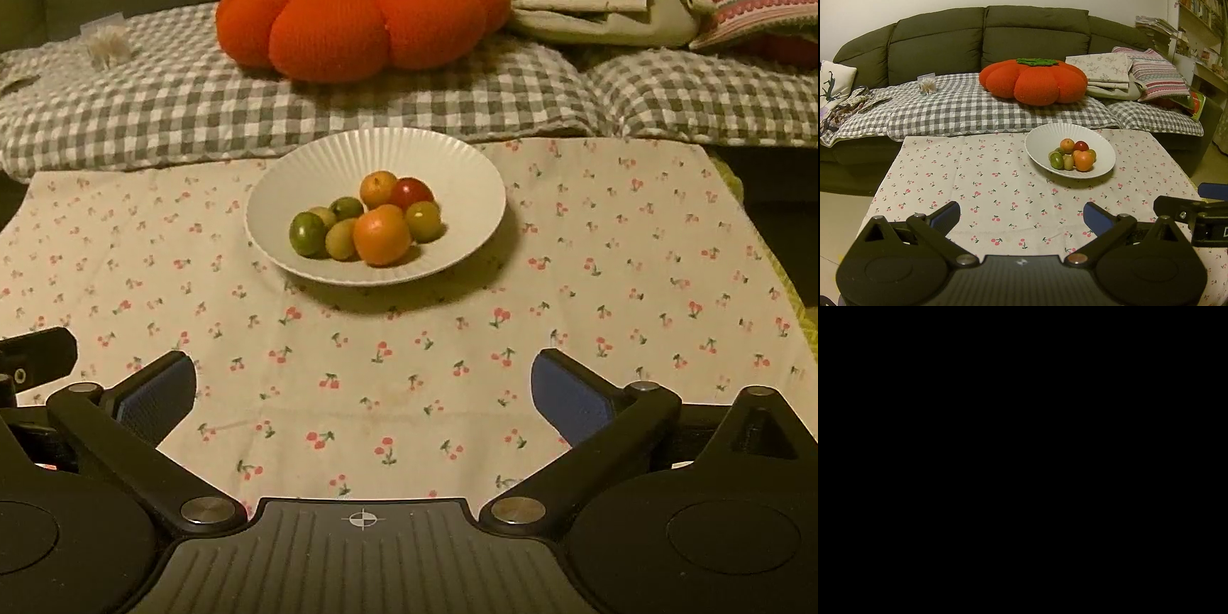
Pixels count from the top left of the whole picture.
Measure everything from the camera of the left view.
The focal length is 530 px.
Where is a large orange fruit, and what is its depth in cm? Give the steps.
Pixel: (382, 235)
Endpoints: (371, 210), (392, 265)
Apparent size = √((392 - 371)² + (265 - 210)²) = 59 px
True size ≈ 4.1 cm
Depth = focal length · true size / apparent size = 530 · 4.1 / 59 = 36.8 cm
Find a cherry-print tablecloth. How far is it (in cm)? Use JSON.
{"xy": [436, 341], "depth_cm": 34.9}
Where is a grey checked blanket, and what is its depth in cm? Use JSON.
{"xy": [237, 107], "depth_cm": 56.4}
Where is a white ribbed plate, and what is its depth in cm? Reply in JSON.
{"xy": [464, 178], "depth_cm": 44.8}
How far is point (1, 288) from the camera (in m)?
0.44
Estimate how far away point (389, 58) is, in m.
0.53
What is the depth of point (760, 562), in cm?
3.8
